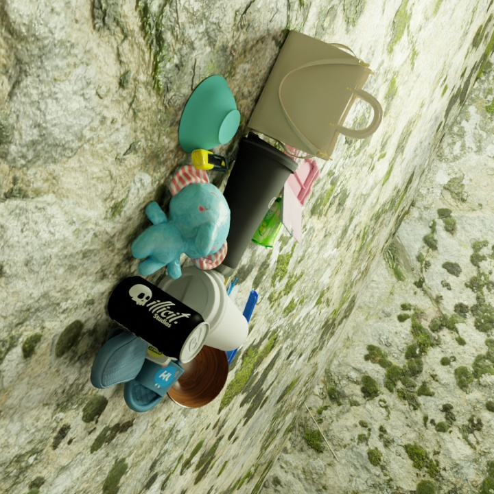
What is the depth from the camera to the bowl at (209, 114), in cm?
92.2
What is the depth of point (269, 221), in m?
1.34
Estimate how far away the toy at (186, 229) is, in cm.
95.1
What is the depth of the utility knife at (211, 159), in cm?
97.9
